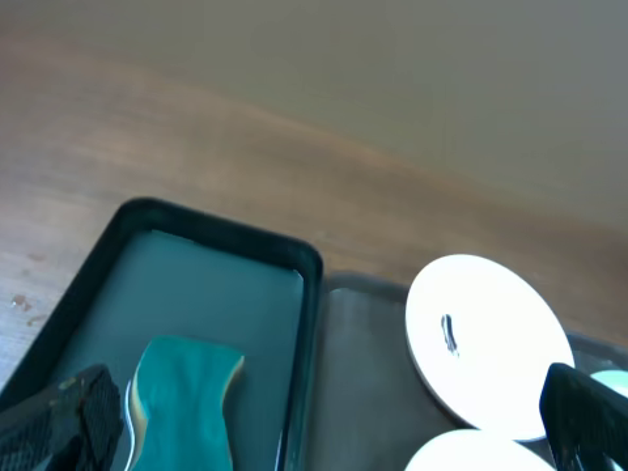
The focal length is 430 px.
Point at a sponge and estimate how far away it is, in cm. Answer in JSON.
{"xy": [186, 372], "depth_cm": 29.6}
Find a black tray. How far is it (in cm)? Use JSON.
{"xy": [191, 275], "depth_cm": 38.5}
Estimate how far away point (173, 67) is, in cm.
58.6
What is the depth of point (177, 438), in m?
0.267
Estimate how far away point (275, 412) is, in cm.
32.6
